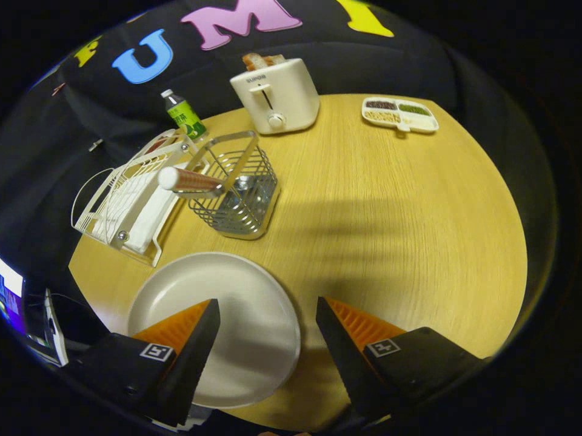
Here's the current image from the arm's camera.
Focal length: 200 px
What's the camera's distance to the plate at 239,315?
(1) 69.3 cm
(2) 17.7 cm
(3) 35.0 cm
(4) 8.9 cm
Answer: (2)
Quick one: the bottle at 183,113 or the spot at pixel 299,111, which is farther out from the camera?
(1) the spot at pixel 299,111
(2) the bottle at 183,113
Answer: (2)
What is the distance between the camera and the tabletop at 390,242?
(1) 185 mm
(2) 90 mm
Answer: (1)
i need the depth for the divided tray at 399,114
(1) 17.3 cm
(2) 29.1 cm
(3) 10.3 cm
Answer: (2)
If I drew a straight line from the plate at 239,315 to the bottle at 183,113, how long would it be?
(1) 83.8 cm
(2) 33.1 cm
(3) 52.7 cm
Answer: (3)
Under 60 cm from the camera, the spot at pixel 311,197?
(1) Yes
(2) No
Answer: (1)
